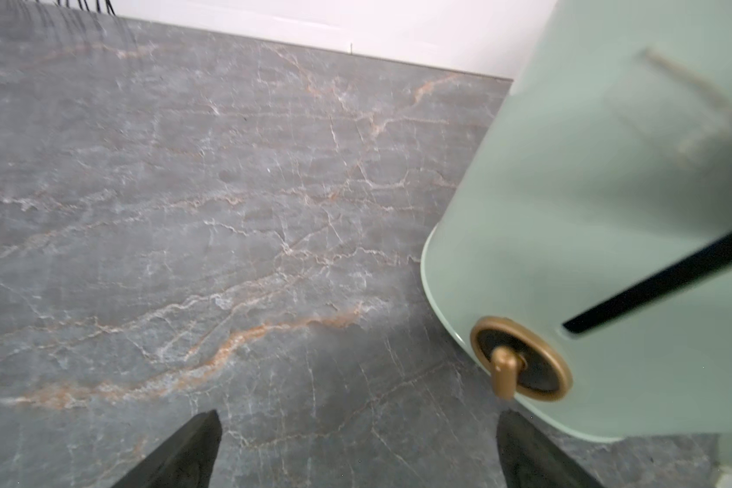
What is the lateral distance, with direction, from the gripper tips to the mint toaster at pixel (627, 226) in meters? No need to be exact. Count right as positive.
0.06
